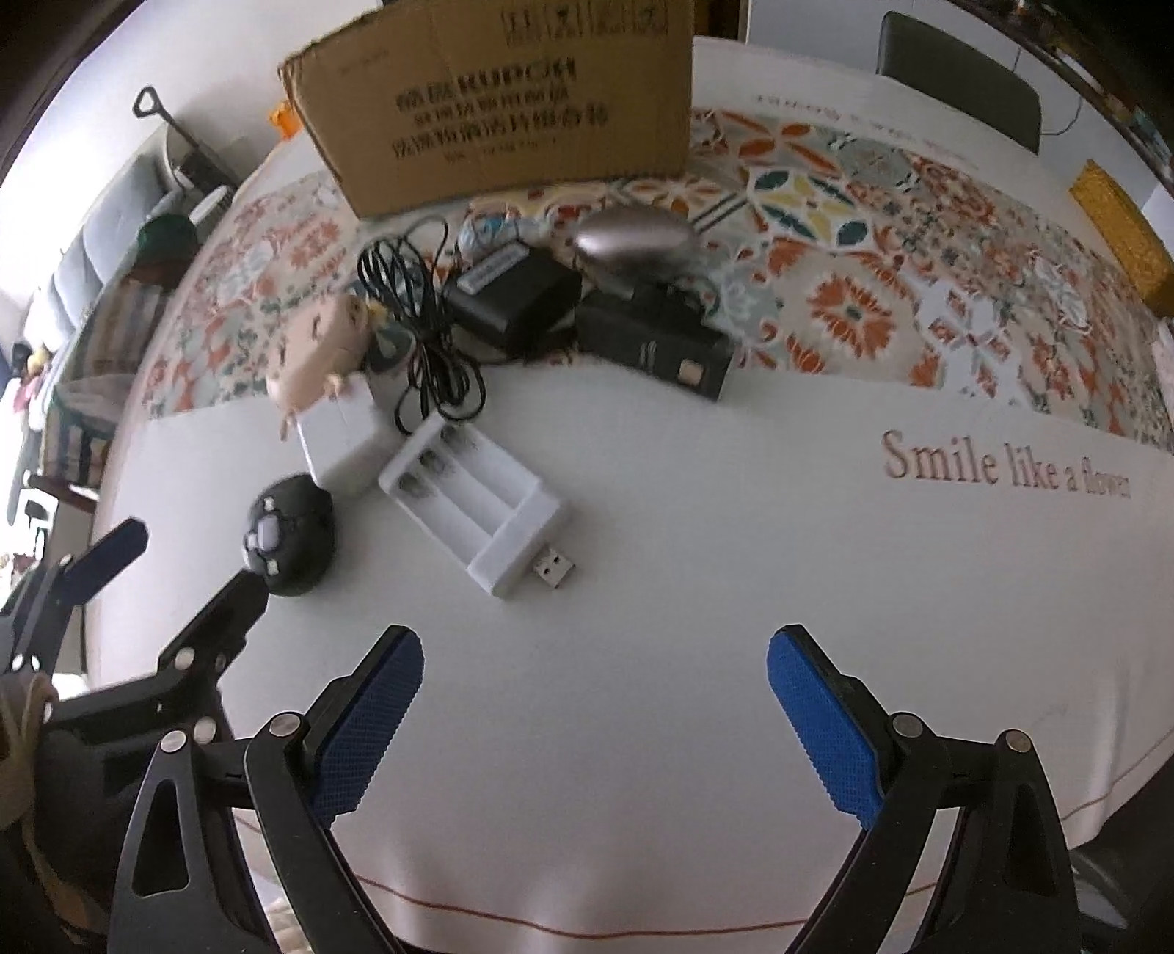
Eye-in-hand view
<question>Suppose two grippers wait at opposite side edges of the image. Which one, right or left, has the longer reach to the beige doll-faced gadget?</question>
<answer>right</answer>
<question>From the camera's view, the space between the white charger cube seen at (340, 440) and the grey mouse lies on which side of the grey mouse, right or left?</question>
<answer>left</answer>
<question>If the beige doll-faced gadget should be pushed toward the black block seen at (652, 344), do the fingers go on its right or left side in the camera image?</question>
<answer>left</answer>
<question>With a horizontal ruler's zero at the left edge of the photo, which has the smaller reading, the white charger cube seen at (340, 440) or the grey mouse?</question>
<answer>the white charger cube</answer>
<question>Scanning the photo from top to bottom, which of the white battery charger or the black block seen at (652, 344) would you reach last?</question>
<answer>the white battery charger</answer>
